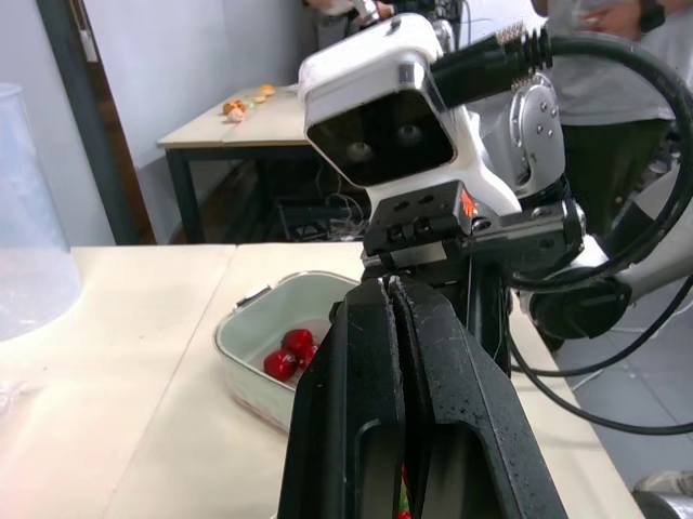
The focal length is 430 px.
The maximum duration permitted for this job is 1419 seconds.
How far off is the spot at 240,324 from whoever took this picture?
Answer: 41.0cm
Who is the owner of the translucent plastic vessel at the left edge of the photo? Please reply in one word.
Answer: Unknown
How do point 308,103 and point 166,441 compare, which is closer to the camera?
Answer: point 308,103
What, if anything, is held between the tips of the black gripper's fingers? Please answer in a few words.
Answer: Nothing at the fingertips
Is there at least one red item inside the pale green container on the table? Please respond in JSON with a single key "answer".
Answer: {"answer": "yes"}
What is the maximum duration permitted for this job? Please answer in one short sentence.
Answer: The maximum permitted duration is 1419 seconds.
